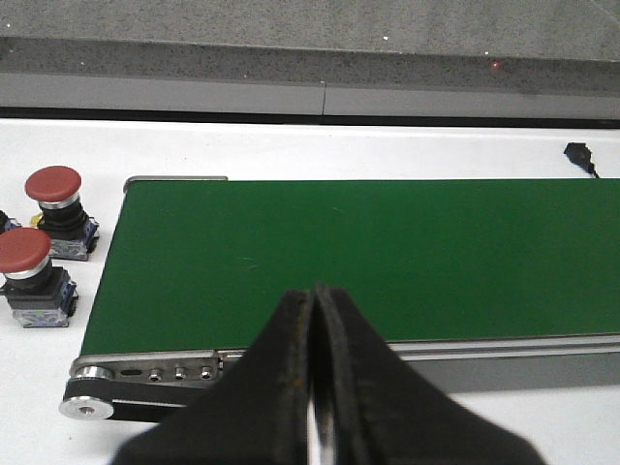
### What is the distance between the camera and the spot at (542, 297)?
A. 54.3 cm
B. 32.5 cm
B. 32.5 cm

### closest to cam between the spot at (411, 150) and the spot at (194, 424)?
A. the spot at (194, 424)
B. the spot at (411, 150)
A. the spot at (194, 424)

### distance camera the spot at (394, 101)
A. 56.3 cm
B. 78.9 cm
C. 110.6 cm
A. 56.3 cm

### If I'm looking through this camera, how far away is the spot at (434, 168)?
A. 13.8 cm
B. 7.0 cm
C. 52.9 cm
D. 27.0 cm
C. 52.9 cm

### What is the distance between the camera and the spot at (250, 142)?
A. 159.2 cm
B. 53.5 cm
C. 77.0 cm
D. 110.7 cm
B. 53.5 cm

